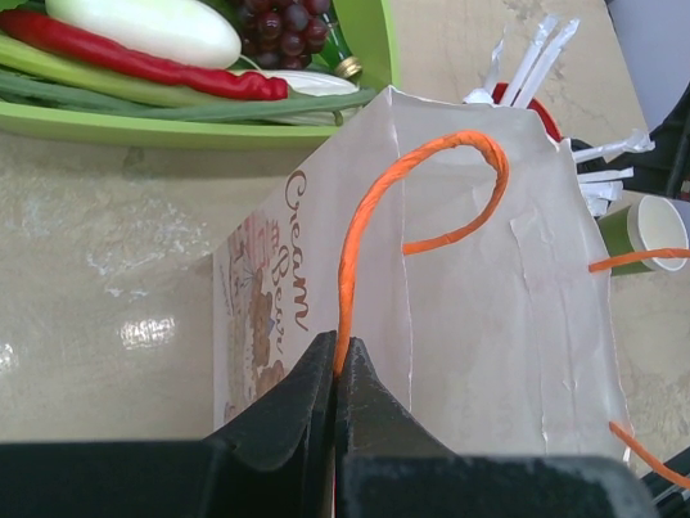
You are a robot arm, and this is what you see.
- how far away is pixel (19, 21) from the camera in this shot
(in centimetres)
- 33.6 cm.
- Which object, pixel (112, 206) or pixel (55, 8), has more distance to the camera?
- Pixel (112, 206).
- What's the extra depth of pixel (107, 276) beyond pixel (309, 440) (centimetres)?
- 30.6 cm.
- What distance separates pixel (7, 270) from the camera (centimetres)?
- 35.5 cm.
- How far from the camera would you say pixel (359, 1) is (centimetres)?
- 48.0 cm.
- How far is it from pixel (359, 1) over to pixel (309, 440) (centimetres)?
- 49.0 cm.
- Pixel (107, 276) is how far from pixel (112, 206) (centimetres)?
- 5.6 cm.
